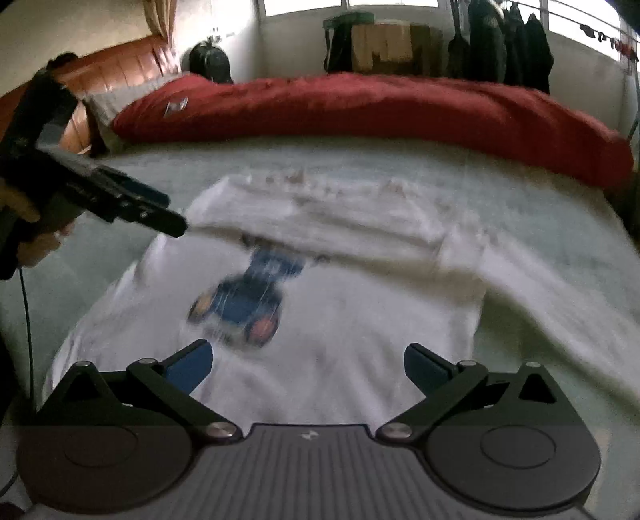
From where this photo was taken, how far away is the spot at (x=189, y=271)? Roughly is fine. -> 13 inches
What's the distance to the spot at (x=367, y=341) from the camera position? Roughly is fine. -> 10 inches
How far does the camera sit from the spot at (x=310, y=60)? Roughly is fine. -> 78 inches
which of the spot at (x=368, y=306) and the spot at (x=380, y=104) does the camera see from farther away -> the spot at (x=380, y=104)
